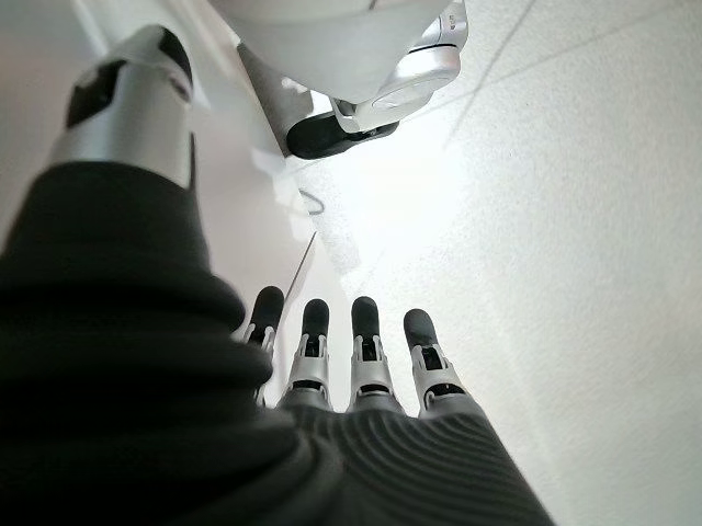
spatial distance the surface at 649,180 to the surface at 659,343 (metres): 0.303
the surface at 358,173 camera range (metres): 0.546
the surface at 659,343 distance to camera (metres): 0.594
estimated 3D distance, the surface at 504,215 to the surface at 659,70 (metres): 0.325
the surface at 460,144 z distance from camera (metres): 0.533
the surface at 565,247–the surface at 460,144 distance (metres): 0.258
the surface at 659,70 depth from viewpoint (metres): 0.499
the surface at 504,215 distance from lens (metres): 0.556
